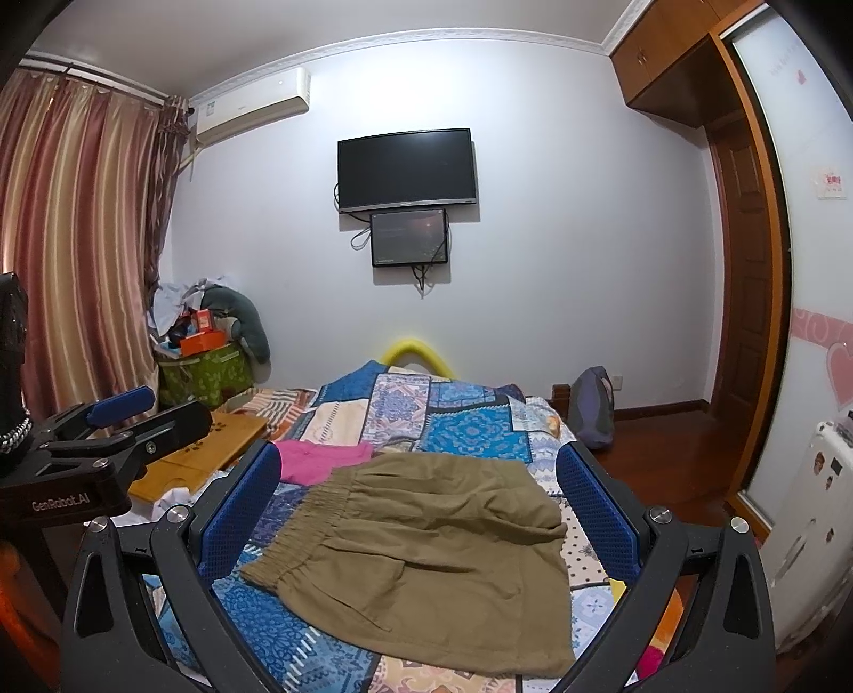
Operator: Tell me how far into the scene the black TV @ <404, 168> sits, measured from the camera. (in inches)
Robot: 59.3 inches.
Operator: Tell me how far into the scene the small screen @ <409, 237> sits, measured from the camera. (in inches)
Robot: 62.6 inches.
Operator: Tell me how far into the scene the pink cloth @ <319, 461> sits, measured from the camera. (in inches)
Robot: 28.0 inches.
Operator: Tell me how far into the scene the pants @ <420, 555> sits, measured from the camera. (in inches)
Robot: 13.6 inches.
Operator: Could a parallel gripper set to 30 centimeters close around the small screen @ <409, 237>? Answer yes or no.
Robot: No.
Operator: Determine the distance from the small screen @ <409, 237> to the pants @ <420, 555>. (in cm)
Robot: 149.8 centimeters.
